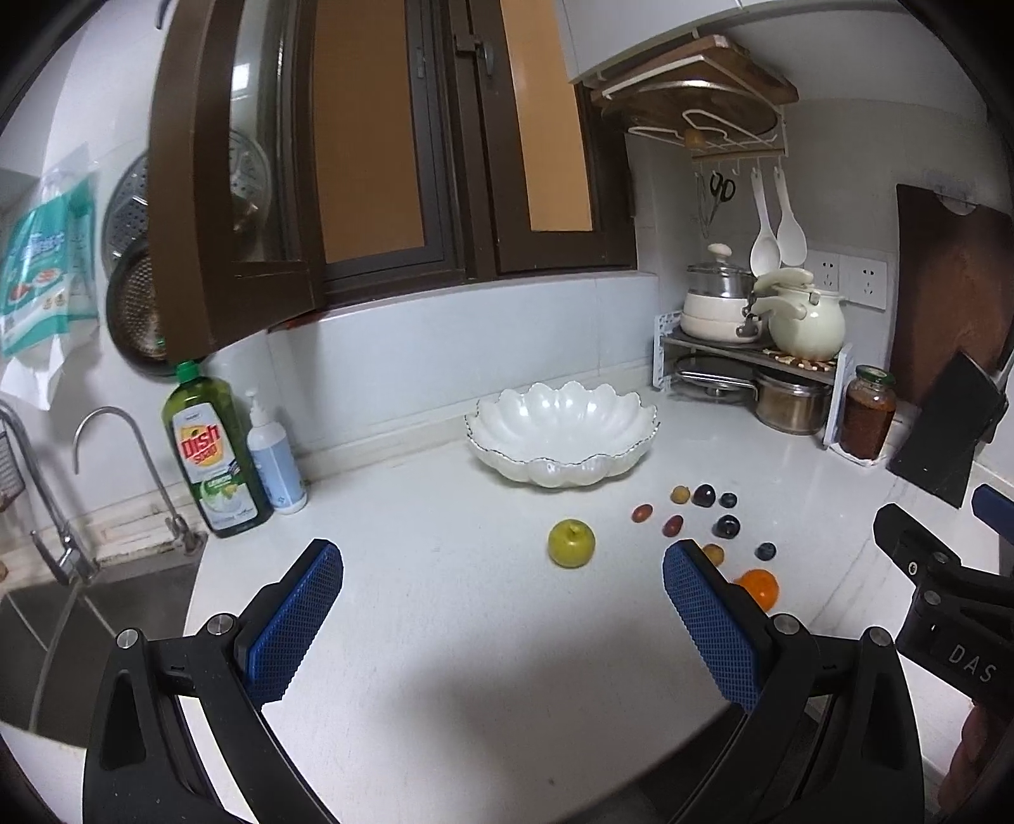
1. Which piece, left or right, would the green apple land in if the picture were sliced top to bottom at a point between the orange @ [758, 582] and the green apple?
left
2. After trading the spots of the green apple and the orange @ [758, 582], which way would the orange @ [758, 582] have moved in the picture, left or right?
left
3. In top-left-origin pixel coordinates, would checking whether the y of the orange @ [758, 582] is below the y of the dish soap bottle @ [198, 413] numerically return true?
no
